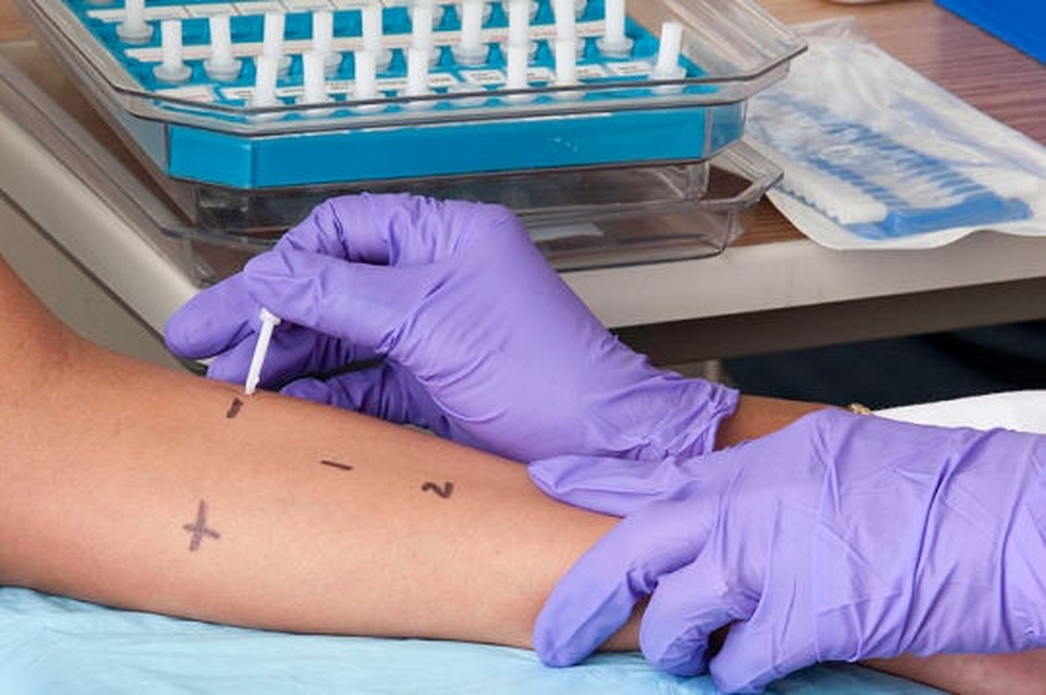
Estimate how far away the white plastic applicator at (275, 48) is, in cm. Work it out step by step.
Edge pixels: (270, 12), (279, 76)
Real size ≈ 2.5 cm
Size in the image = √((279 - 270)² + (76 - 12)²) = 65 px
Focal length ≈ 3240 px
Depth = focal length × real size / size in the image = 3240 × 2.5 / 65 = 124.6 cm
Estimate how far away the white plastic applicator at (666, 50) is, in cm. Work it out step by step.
Edge pixels: (668, 21), (668, 78)
Real size ≈ 2.2 cm
Size in the image = 78 - 21 = 57 px
Depth = focal length × real size / size in the image = 3240 × 2.2 / 57 = 125.1 cm
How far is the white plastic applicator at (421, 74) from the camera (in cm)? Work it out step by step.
Edge pixels: (414, 46), (421, 109)
Real size ≈ 2.4 cm
Size in the image = √((421 - 414)² + (109 - 46)²) = 63 px
Depth = focal length × real size / size in the image = 3240 × 2.4 / 63 = 123.4 cm
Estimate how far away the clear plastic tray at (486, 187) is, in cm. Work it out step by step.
Edge pixels: (175, 204), (708, 187)
Real size ≈ 20.2 cm
Size in the image = √((708 - 175)² + (204 - 187)²) = 533 px
Depth = focal length × real size / size in the image = 3240 × 20.2 / 533 = 122.8 cm
